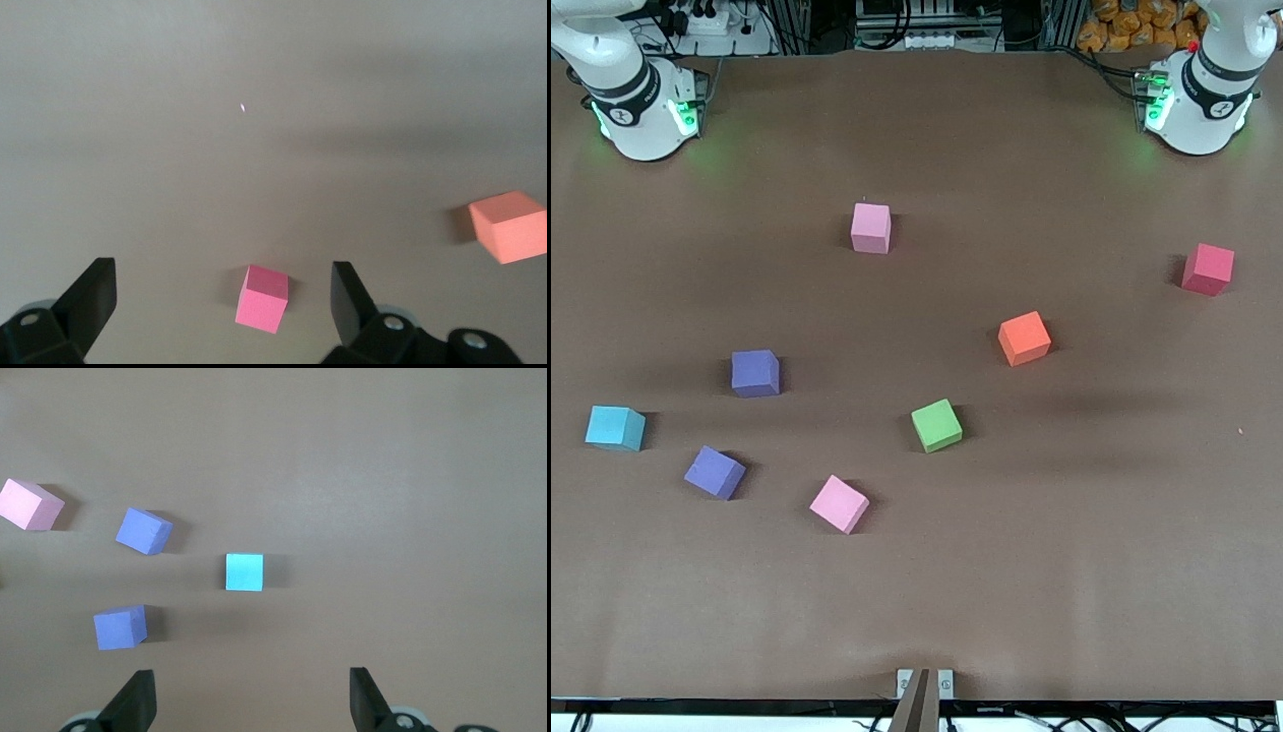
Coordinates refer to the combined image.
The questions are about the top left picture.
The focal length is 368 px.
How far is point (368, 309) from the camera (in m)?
0.12
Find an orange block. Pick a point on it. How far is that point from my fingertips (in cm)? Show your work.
Where the fingertips would meet: pixel (223, 280), depth ≈ 16.4 cm
Orange block: pixel (510, 225), depth ≈ 43.7 cm
Ahead = object depth − fingertip depth = 43.7 − 16.4 = 27.3 cm
Right of the fingertips ≈ 32.8 cm
Down from the fingertips ≈ 3.9 cm
Straight-line distance = √(ahead² + right² + down²) = √(27.3² + 32.8² + 3.9²) = 42.9 cm
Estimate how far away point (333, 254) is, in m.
0.53
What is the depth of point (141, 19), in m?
0.46
